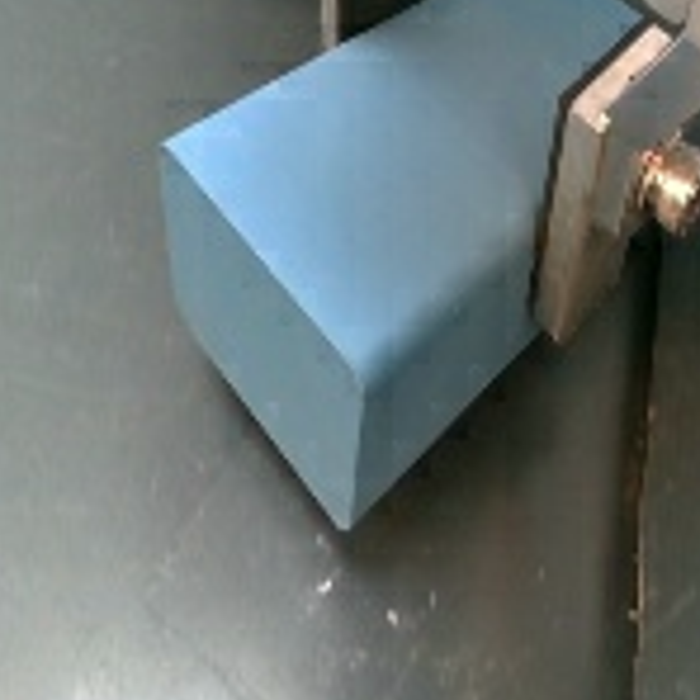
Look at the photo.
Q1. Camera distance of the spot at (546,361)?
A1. 157 millimeters

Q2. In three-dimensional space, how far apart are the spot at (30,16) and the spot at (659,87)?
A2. 172 millimeters

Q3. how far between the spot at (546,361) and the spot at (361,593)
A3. 55 millimeters

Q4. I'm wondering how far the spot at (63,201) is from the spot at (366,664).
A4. 108 millimeters

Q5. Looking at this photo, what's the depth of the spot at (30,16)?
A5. 209 millimeters

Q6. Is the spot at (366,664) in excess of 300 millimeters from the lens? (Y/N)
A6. N

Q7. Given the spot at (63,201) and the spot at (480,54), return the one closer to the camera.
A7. the spot at (480,54)

